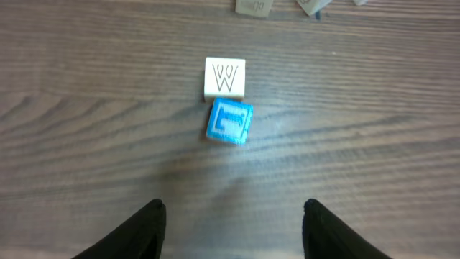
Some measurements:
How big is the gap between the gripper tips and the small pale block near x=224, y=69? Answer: The small pale block near x=224, y=69 is 4.5 in away.
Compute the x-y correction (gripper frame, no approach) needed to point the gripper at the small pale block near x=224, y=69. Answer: Shift 0.2 in to the left and 1.4 in up.
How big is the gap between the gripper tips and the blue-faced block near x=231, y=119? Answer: The blue-faced block near x=231, y=119 is 3.5 in away.
